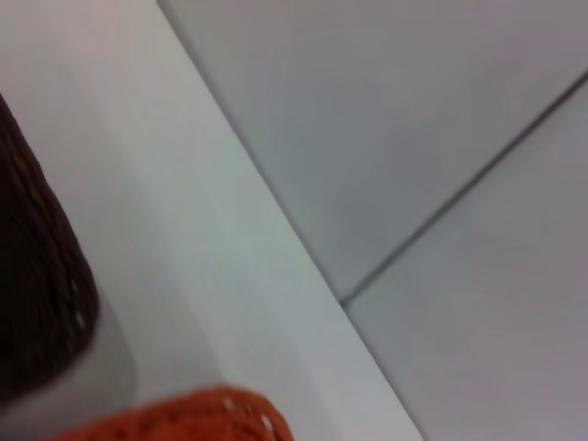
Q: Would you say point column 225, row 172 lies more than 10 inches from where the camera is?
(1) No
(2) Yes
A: 2
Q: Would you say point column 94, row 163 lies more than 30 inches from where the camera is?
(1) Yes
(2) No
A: 2
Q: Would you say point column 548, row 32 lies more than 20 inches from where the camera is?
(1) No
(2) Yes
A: 1
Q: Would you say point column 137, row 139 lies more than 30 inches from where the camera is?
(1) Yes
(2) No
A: 2
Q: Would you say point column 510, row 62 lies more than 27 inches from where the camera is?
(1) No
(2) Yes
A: 1
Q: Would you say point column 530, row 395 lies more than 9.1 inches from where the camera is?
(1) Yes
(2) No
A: 1
